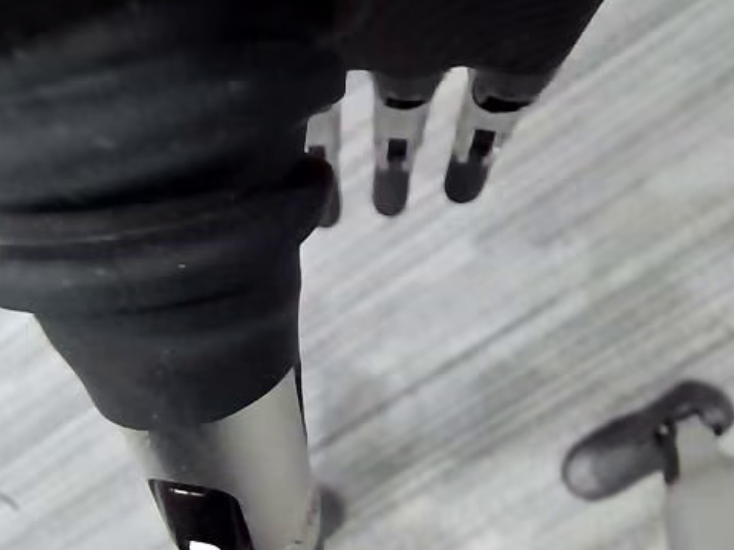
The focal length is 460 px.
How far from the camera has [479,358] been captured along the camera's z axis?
54.6cm

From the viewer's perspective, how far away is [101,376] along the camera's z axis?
0.277 ft

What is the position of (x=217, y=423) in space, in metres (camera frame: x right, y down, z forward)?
(-0.032, 0.032, 0.099)

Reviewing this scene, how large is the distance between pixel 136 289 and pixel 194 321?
11 millimetres

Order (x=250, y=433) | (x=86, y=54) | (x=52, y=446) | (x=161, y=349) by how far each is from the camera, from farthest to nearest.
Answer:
(x=52, y=446) → (x=250, y=433) → (x=161, y=349) → (x=86, y=54)

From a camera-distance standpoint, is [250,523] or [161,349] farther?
[250,523]

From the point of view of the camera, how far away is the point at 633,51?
0.566m

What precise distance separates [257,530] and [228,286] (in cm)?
14.3

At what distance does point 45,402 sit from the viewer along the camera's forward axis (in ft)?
2.091

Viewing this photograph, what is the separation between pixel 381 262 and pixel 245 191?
51.5 cm

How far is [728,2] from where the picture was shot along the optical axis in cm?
55.6

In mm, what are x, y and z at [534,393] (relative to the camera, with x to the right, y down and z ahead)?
(192, 135, 531)

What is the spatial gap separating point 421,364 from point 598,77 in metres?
0.416

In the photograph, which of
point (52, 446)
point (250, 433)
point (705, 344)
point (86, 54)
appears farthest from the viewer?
point (52, 446)

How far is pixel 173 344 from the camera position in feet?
0.253

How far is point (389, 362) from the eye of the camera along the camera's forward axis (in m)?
0.561

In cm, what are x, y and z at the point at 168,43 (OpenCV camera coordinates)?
(-2.3, -2.7, 5.3)

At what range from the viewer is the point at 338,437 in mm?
559

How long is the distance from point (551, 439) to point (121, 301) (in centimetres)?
54.6

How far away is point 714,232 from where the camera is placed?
0.525 meters

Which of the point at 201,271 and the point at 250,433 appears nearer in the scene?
the point at 201,271

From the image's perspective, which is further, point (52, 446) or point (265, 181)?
point (52, 446)

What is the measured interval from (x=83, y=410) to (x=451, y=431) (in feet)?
1.602
